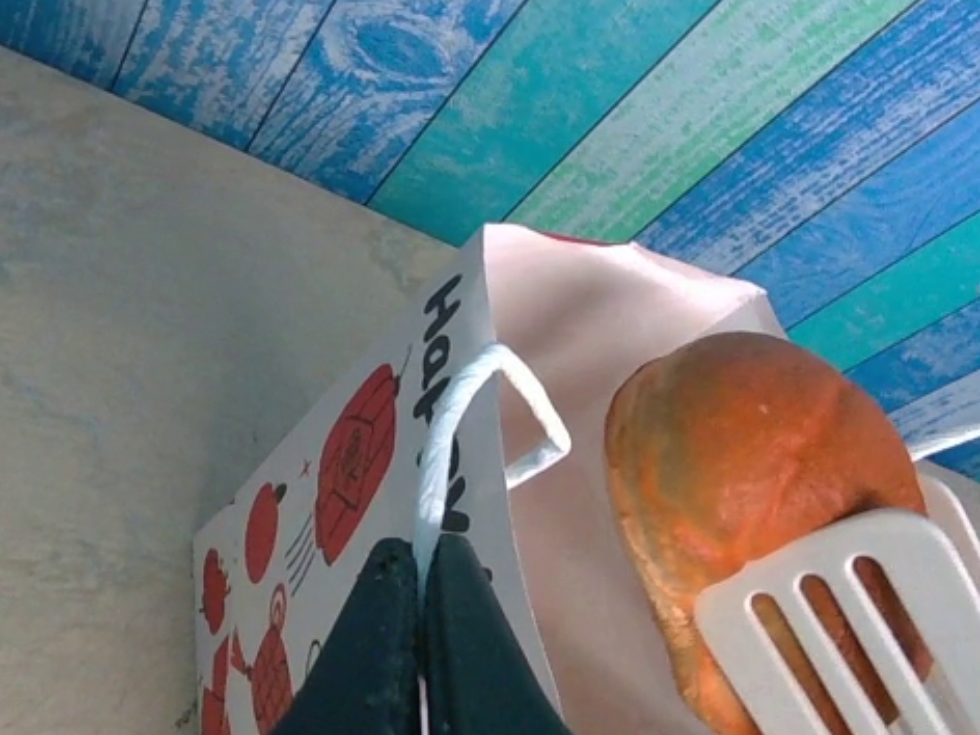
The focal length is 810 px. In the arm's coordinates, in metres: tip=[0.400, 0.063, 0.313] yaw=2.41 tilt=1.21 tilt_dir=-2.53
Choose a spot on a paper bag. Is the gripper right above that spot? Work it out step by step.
Paper bag: at (580, 308)
Where the gripper would land: below the picture
Offset right in the picture ≈ 0.094 m
Offset up in the picture ≈ 0.119 m
Picture right, in the arm's axes = (cos(yaw), sin(yaw)) = (cos(2.41), sin(2.41)) = (-0.744, 0.668)
Picture up, in the arm's axes = (-sin(yaw), cos(yaw)) = (-0.668, -0.744)
Move = offset right * picture right + offset up * picture up = 0.094 * (-0.744, 0.668) + 0.119 * (-0.668, -0.744) = (-0.149, -0.026) m
Goal = tip + move = (0.400, 0.063) + (-0.149, -0.026) = (0.251, 0.037) m
Length of the move = sqrt((-0.149)^2 + (-0.026)^2) = 0.151 m
Lined up (within 0.02 m)? 0.151 >= 0.02, so no
